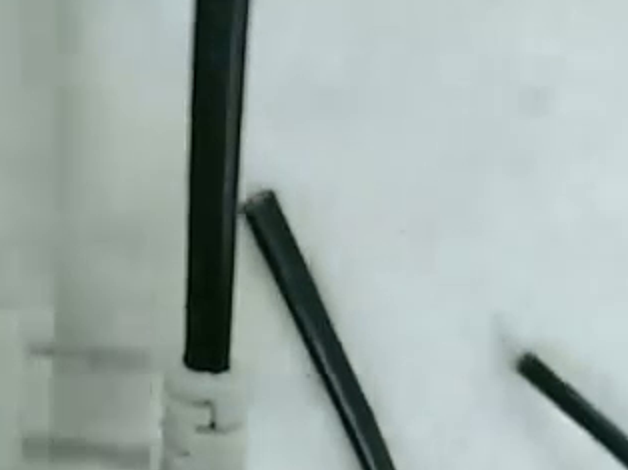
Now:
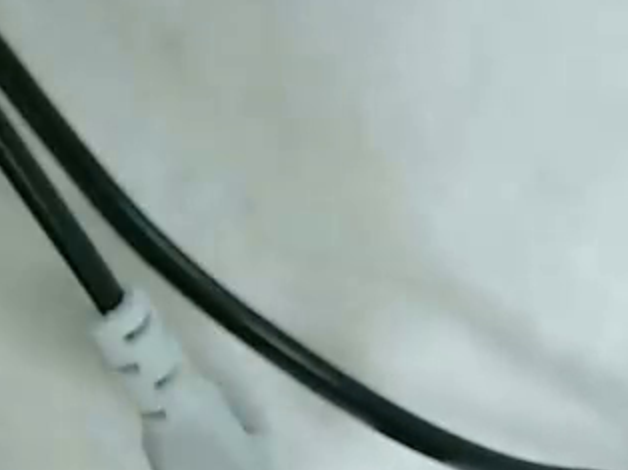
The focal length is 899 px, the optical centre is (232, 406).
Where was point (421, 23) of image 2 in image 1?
out of view
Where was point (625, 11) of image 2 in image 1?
out of view
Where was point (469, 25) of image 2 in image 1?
out of view
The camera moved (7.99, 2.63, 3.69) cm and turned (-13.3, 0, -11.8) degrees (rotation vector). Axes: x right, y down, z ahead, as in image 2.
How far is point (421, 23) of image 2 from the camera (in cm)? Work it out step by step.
Match in image 1: out of view, so can't triangulate
Estimated depth ≈ 9.4 cm
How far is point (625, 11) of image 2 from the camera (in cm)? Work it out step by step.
Match in image 1: out of view, so can't triangulate
Estimated depth ≈ 9.1 cm
